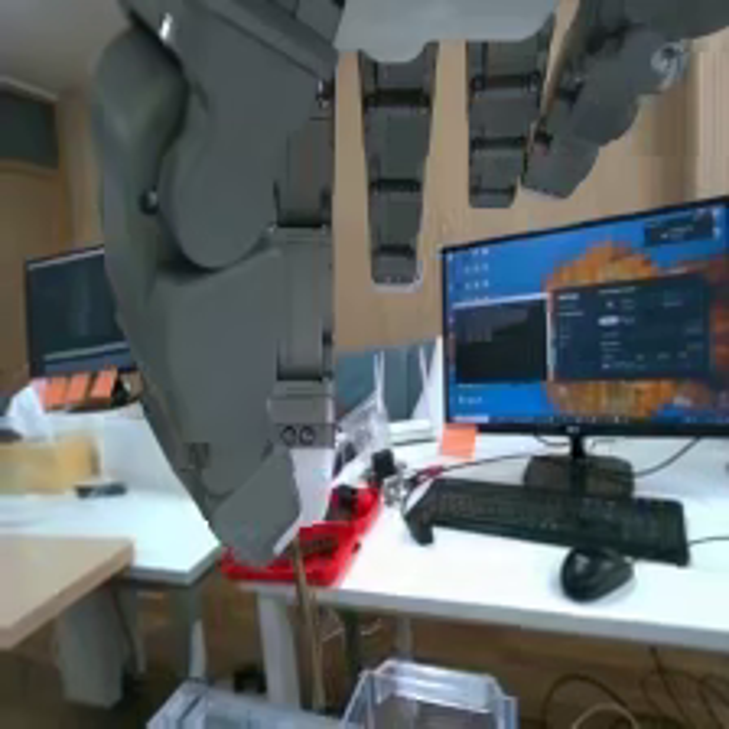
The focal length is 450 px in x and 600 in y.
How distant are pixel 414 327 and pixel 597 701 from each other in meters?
1.681

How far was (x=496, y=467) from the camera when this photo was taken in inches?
40.63

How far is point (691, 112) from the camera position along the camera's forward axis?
2061 millimetres

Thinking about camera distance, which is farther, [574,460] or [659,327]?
[574,460]

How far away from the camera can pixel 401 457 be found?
3.969 feet

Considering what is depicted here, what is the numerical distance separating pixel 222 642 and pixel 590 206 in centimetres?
240.3

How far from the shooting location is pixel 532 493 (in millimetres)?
850

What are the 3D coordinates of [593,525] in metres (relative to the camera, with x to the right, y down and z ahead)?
(0.363, 0.199, 0.717)

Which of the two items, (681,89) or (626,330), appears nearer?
(626,330)

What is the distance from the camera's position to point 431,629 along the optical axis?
1817 mm

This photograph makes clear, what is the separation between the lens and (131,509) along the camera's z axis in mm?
1085

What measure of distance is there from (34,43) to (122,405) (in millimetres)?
2616

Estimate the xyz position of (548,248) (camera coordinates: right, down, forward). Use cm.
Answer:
(37.3, -17.9, 92.8)

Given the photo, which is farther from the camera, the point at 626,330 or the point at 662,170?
the point at 662,170

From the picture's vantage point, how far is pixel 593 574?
58.4cm

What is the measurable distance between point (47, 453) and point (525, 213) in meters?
2.298

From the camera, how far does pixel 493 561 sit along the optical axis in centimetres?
69.3
